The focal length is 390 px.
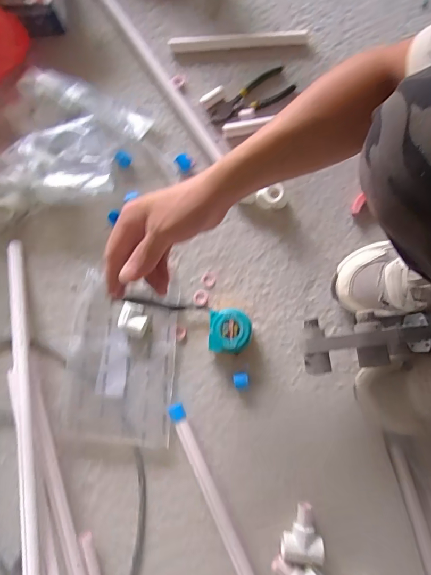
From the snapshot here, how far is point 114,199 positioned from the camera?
0.624 m

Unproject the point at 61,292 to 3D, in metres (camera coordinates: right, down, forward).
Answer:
(-0.238, 0.002, 0.629)

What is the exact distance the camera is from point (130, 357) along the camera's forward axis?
612 mm

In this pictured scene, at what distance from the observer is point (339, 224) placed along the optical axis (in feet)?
2.042

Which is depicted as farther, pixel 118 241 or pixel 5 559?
pixel 5 559

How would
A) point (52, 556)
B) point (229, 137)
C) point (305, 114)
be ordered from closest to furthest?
point (305, 114) < point (52, 556) < point (229, 137)

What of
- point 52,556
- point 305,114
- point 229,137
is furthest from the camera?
point 229,137

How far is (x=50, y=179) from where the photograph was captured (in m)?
0.577

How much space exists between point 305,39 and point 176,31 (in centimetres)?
23.2

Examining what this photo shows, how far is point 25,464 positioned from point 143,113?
1.803 feet

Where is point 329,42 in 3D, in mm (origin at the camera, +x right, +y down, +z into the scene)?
(208, -448, 654)

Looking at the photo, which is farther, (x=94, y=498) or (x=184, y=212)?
(x=94, y=498)

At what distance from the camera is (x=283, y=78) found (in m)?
0.647

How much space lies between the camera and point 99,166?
0.584 meters

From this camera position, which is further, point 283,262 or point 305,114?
point 283,262

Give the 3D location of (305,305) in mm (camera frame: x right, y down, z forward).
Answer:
(143, 22, 611)

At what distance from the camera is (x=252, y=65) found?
2.111 feet

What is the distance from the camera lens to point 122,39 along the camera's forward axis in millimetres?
656

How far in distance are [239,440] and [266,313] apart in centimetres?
18.7

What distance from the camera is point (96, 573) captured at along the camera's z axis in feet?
1.860

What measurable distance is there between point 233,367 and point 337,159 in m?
0.341

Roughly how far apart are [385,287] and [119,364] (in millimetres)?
407

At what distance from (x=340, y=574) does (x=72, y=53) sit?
2.977 ft
